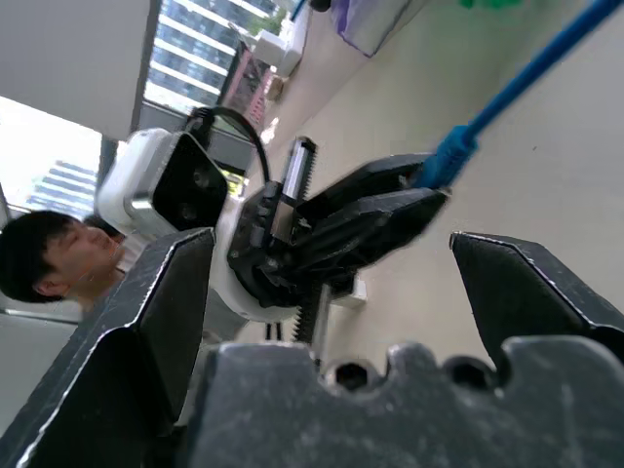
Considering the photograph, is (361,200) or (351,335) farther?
(351,335)

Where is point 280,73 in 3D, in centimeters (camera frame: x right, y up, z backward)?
(-5.0, 29.4, -71.4)

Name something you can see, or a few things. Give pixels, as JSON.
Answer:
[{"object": "small white block", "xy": [358, 290]}]

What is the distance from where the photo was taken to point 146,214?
148mm

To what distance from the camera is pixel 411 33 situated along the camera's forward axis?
1.146 ft

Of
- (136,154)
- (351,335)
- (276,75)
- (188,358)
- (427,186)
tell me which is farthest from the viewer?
(276,75)

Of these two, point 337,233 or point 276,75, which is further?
point 276,75

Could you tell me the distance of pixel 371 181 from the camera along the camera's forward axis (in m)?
0.16

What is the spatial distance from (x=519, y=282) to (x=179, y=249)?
6.8 centimetres

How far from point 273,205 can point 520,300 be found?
0.355 ft

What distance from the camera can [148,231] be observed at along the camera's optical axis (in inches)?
6.22

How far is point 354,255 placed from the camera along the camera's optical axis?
14.5 centimetres

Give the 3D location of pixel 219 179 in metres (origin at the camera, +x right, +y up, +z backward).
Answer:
(-0.040, 0.023, -0.175)

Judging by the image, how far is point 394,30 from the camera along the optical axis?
1.259 ft

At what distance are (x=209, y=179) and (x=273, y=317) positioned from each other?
0.07 m

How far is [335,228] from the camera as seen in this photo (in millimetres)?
140

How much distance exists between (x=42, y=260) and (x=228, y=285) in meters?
0.80

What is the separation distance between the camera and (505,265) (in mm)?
79
